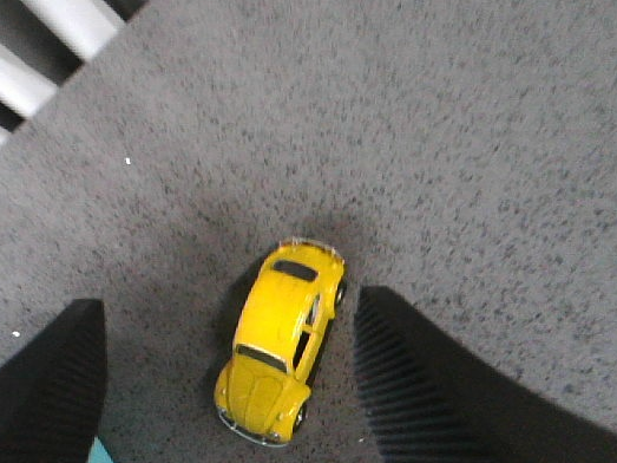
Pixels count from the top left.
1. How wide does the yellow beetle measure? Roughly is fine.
5 centimetres
